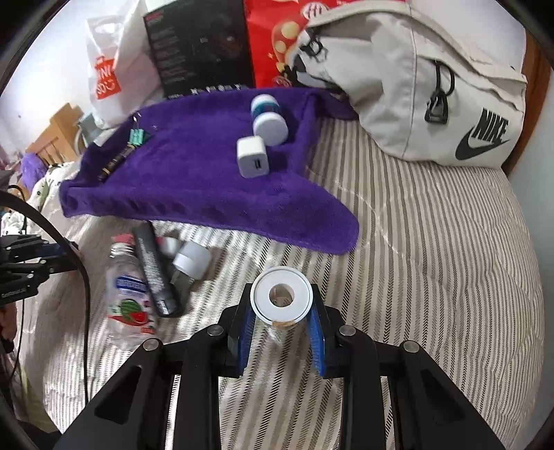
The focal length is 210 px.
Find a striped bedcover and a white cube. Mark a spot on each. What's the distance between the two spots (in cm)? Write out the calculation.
Striped bedcover: pixel (441, 271), depth: about 13.7 cm
White cube: pixel (252, 163), depth: about 18.1 cm
Difference in the image plane: about 18.3 cm
Depth difference = 18.1 - 13.7 = 4.4 cm
Distance = sqrt(difference in the image plane^2 + depth difference^2) = sqrt(18.3^2 + 4.4^2) = 18.8 cm
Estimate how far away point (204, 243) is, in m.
0.166
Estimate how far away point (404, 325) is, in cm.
12.0
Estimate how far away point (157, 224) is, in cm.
18.0
